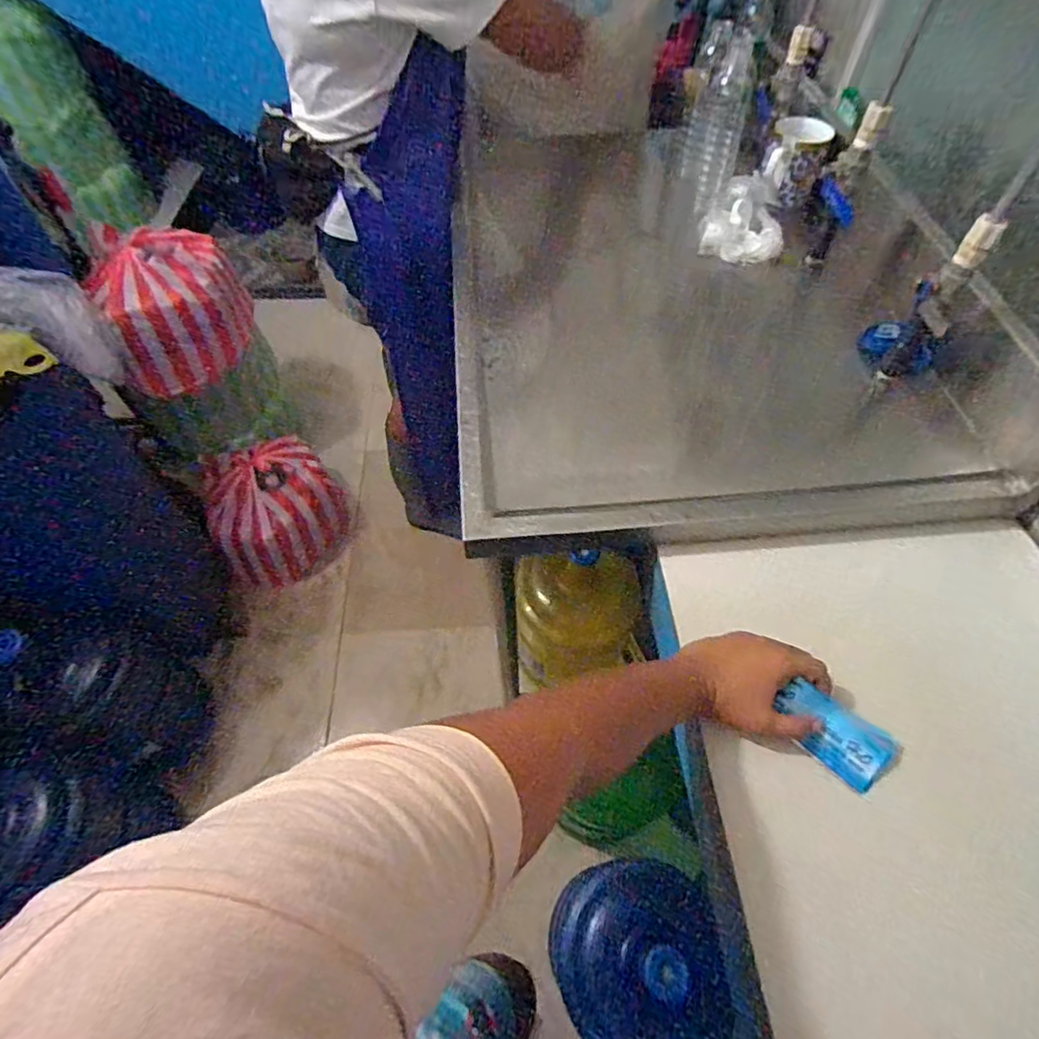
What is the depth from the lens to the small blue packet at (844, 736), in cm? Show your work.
Edge pixels: (780, 689), (887, 773)
Actual span parallel to the image plane ≈ 12.0 cm
Apparent span = √((887 − 780)² + (773 − 689)²) = 136 px
Focal length ≈ 570 px
Distance = focal length × actual span ÷ apparent span = 570 × 12.0 ÷ 136 = 50.3 cm
